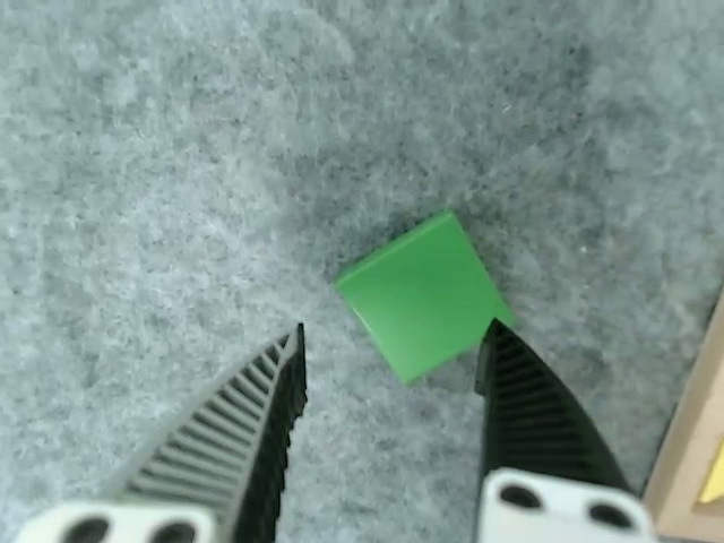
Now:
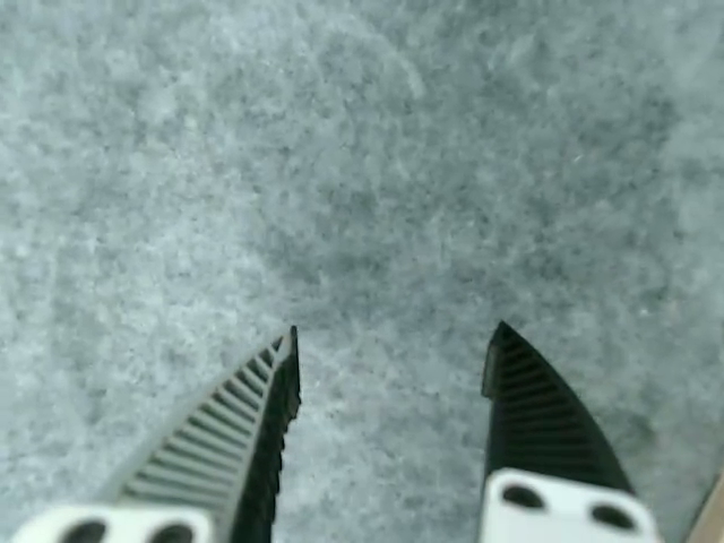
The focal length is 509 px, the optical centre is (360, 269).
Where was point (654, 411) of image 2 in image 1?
[604, 344]
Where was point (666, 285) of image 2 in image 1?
[602, 223]
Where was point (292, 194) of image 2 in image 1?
[245, 161]
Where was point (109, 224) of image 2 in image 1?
[86, 201]
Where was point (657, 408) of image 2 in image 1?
[607, 342]
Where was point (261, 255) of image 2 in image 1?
[224, 220]
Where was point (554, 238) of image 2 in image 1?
[490, 185]
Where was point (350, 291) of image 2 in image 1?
[307, 248]
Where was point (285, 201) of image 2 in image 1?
[240, 169]
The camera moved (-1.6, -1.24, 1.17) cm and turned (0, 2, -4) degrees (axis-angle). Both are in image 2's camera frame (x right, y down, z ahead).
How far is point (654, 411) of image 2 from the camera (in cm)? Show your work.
Match in image 1: (604, 344)
Lens distortion: small
With the camera's turn undone = (604, 344) rotated by (0, -2, 4) degrees = (577, 359)
Parallax in x = 577 − 654 = -77 px
Pixels from centre = 577 − 360 = 217 px
Depth = (focal length × move right − pixels from centre × move ahead) / parallax = (509 × (-1.6) − 217 × 1.17) / (-77) = (-814.4 − 253.89) / (-77) = -1068.29 / (-77) = 13.9 cm
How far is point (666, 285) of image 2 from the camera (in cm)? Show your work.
Match in image 1: (602, 223)
Lens distortion: small
With the camera's turn undone = (602, 223) rotated by (0, -2, 4) degrees = (583, 240)
Parallax in x = 583 − 666 = -83 px
Pixels from centre = 583 − 360 = 223 px
Depth = (focal length × move right − pixels from centre × move ahead) / parallax = (509 × (-1.6) − 223 × 1.17) / (-83) = (-814.4 − 260.91) / (-83) = -1075.31 / (-83) = 13.0 cm
